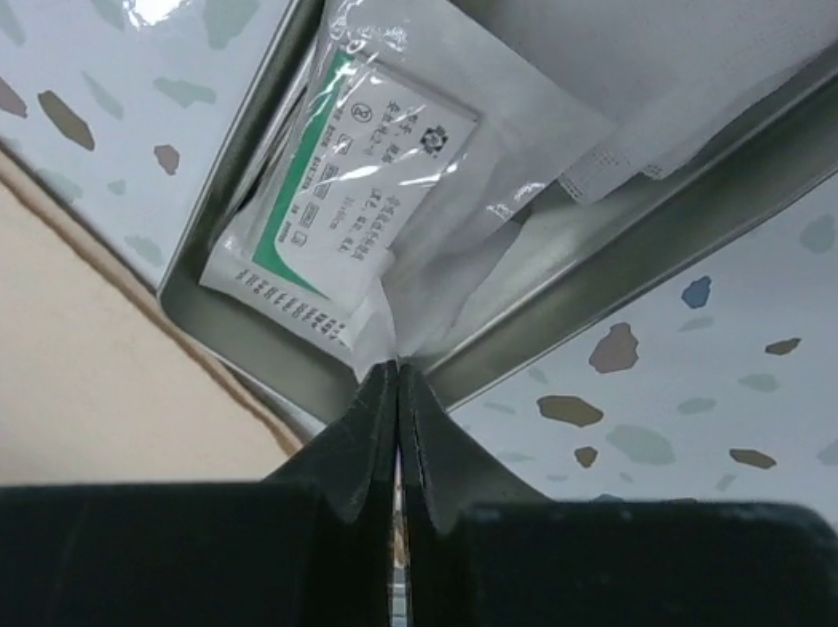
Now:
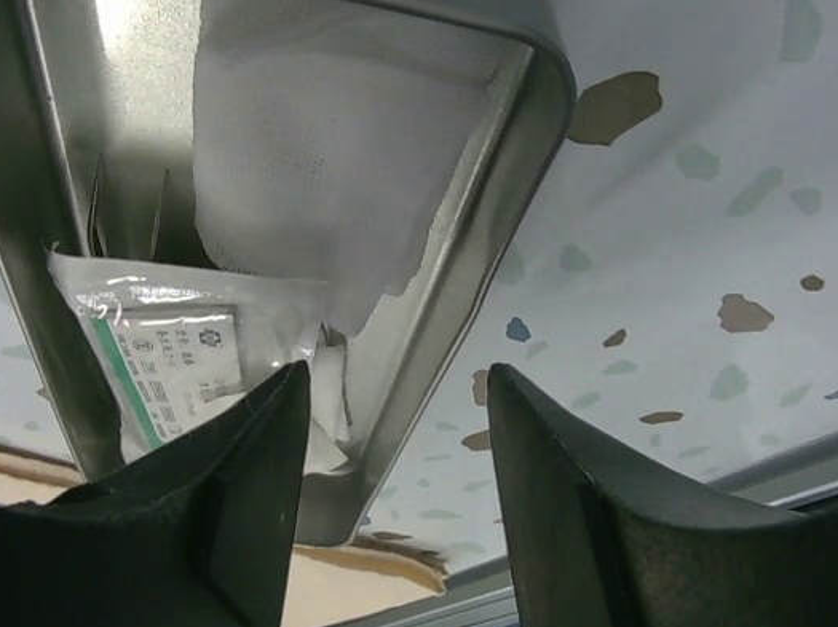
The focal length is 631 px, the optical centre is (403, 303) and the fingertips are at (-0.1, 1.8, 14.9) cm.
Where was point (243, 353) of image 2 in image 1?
[444, 179]
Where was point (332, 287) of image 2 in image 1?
[609, 135]
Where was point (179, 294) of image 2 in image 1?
[445, 71]
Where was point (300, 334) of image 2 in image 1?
[516, 187]
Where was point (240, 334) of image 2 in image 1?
[463, 152]
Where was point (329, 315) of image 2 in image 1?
[573, 170]
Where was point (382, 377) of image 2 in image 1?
[516, 291]
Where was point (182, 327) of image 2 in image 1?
[418, 112]
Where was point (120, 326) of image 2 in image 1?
[358, 76]
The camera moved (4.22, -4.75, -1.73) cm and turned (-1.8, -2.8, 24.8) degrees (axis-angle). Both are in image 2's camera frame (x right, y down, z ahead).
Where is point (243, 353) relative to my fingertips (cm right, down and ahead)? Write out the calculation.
Match in image 1: (444, 179)
Lens distortion: small
Without the rotation = (444, 179) rotated by (1.8, 2.8, -24.8) degrees = (414, 146)
Shift in y = 146 − 353 = -207 px
Pixels from centre = 146 − 303 = -157 px
Depth = (focal length × move down − pixels from centre × move ahead) ÷ shift = (631 × (-4.75) − (-157) × (-1.73)) ÷ (-207) = (-2997.25 − 271.61) ÷ (-207) = -3268.86 ÷ (-207) = 15.8 cm
Right of the camera = (x − centre x) × depth ÷ focal length = (243 − 403) × 15.8 ÷ 631 = -4.0 cm
Down from the camera = (y − centre y) × depth ÷ focal length = (353 − 303) × 15.8 ÷ 631 = 1.3 cm
Offset = (right, down, depth) − fingertips = (-4.0, 1.3, 15.8) − (-0.1, 1.8, 14.9) = (-3.9, -0.5, 0.9) cm
Would closing now pinch that exact spot? maybe
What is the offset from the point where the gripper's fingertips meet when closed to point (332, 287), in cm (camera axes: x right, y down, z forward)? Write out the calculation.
Match in image 1: (609, 135)
Lens distortion: small
Without the rotation = (609, 135) rotated by (1.8, 2.8, -24.8) degrees = (548, 32)
Shift in y = 32 − 287 = -255 px
Pixels from centre = 32 − 303 = -271 px
Depth = (focal length × move down − pixels from centre × move ahead) ÷ shift = (631 × (-4.75) − (-271) × (-1.73)) ÷ (-255) = (-2997.25 − 468.83) ÷ (-255) = -3466.08 ÷ (-255) = 13.6 cm
Right of the camera = (x − centre x) × depth ÷ focal length = (332 − 403) × 13.6 ÷ 631 = -1.5 cm
Down from the camera = (y − centre y) × depth ÷ focal length = (287 − 303) × 13.6 ÷ 631 = -0.3 cm
Offset = (right, down, depth) − fingertips = (-1.5, -0.3, 13.6) − (-0.1, 1.8, 14.9) = (-1.4, -2.1, -1.3) cm
Would closing now pinch that exact spot? no
